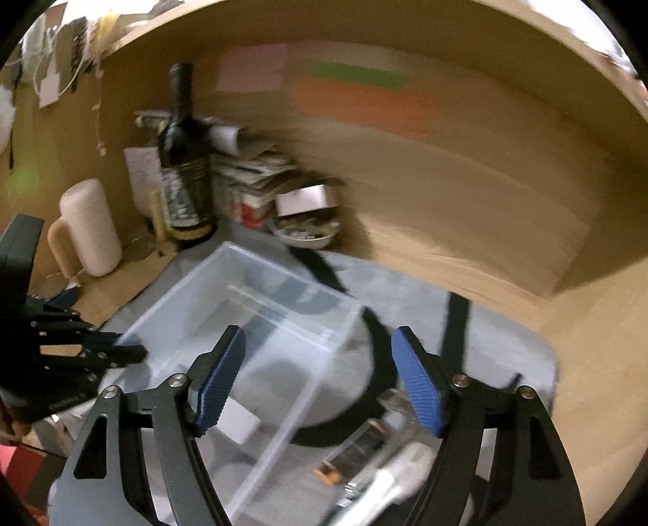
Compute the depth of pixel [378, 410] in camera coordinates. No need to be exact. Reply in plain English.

The depth is 9 inches.

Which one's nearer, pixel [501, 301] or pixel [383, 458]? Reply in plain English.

Pixel [383, 458] is closer.

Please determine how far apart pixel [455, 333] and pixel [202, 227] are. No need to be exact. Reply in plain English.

About 15 inches.

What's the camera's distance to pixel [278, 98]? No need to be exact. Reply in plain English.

Its depth is about 13 inches.

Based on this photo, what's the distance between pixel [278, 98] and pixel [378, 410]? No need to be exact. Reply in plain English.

approx 18 inches

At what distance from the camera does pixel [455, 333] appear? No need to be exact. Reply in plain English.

It's 12 inches away.

